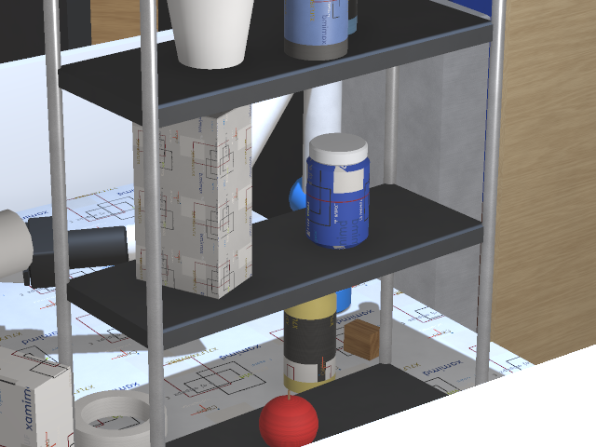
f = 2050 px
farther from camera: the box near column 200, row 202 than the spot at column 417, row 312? no
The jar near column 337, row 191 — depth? about 6.7 feet
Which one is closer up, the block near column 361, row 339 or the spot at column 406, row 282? the block near column 361, row 339
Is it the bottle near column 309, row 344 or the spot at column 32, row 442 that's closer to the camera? the spot at column 32, row 442
